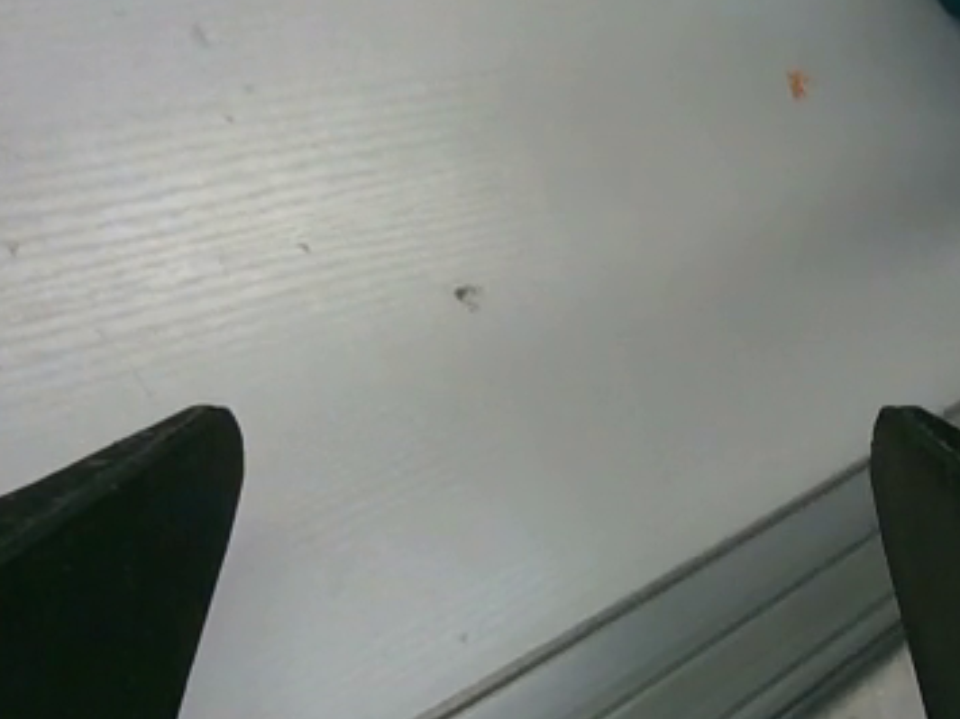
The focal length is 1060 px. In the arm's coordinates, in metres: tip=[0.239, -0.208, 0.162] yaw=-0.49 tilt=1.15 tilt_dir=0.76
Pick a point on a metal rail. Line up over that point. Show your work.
Metal rail: pixel (750, 652)
Where the gripper would land: (222, 456)
Offset right in the image ≈ 0.192 m
Offset up in the image ≈ -0.067 m
Image right, in the arm's axes = (cos(yaw), sin(yaw)) = (cos(-0.49), sin(-0.49)) = (0.882, -0.471)
Image up, in the arm's axes = (-sin(yaw), cos(yaw)) = (0.471, 0.882)
Move = offset right × image right + offset up × image up = 0.192 × (0.882, -0.471) + (-0.067) × (0.471, 0.882) = (0.138, -0.150) m
Target = tip + move = (0.239, -0.208) + (0.138, -0.150) = (0.377, -0.358) m
Length of the move = √(0.138² + (-0.150)²) = 0.204 m
Lined up already (within 0.02 m)? 0.204 ≥ 0.02, so no
